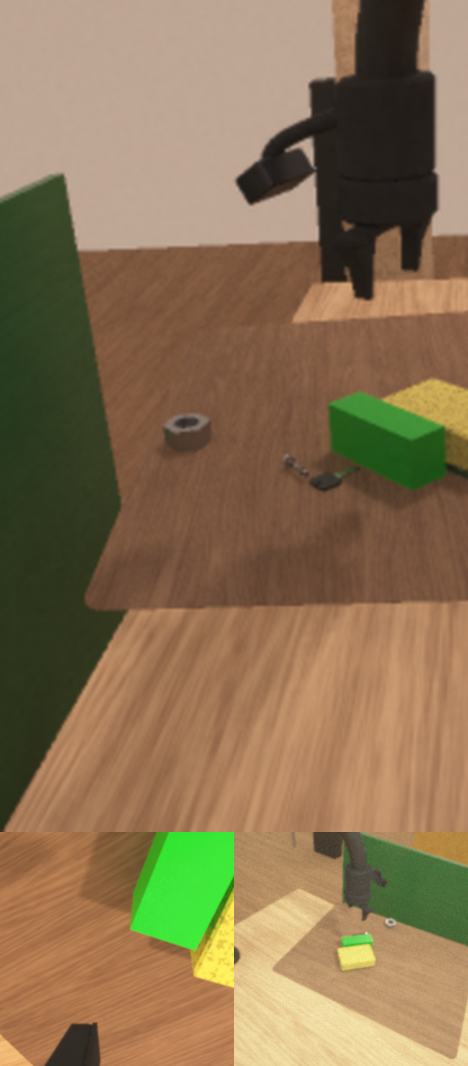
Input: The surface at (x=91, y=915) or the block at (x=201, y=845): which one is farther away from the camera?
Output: surface at (x=91, y=915)
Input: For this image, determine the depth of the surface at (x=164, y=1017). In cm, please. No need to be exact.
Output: 31
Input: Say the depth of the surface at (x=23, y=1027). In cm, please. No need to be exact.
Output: 32
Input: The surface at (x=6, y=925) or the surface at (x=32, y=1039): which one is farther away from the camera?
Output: surface at (x=32, y=1039)
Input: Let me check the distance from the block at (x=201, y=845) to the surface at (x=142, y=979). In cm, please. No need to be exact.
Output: 12
